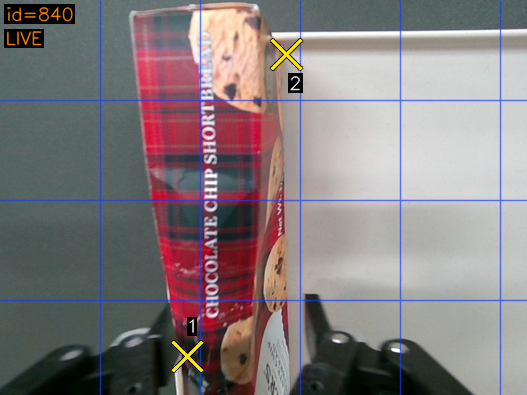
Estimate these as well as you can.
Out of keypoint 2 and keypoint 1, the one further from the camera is keypoint 2.
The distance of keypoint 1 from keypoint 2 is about 150mm.
